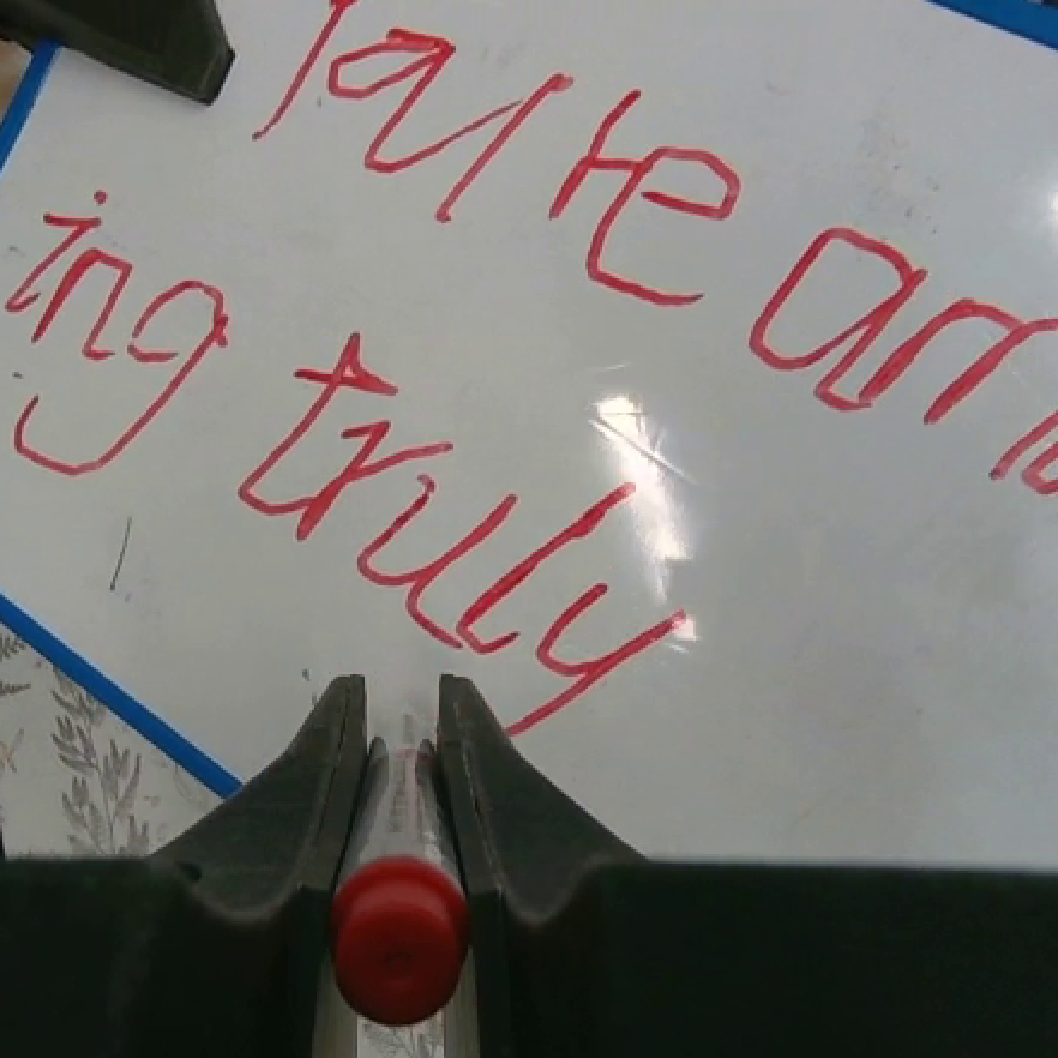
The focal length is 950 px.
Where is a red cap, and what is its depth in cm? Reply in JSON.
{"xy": [397, 915], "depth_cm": 6.9}
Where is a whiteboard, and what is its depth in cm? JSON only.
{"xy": [680, 368], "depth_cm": 18.9}
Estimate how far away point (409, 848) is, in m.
0.078
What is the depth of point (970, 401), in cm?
17.6
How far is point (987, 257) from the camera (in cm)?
17.2
